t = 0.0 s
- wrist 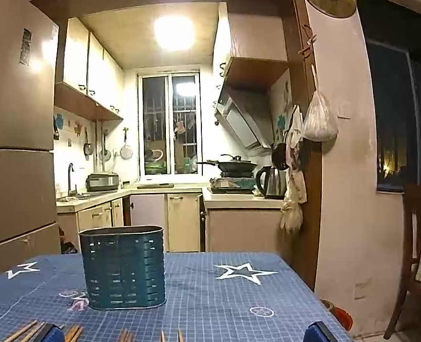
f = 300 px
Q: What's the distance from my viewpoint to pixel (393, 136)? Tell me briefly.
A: 1.52 m or so.
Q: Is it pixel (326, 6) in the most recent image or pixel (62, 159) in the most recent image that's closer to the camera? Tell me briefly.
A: Pixel (326, 6) in the most recent image is nearer the lens.
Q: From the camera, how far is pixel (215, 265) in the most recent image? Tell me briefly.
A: That's 0.72 m.
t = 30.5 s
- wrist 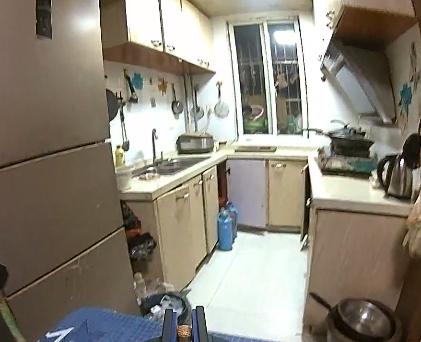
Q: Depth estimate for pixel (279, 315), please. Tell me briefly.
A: Roughly 1.60 m.
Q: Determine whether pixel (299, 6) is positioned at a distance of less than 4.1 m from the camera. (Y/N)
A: Y
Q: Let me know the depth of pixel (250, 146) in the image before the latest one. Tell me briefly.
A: About 2.72 m.
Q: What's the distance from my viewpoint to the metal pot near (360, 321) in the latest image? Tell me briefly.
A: Estimated at 1.12 m.
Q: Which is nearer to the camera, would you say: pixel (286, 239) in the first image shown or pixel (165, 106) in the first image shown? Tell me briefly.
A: Pixel (286, 239) in the first image shown sits closer.
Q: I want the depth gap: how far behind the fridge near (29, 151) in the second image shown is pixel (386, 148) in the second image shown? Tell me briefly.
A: Approximately 1.03 m.
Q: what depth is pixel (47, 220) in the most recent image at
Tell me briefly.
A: Roughly 0.77 m.
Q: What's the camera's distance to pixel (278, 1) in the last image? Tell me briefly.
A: 2.51 m, roughly.
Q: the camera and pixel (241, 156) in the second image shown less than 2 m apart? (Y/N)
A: N
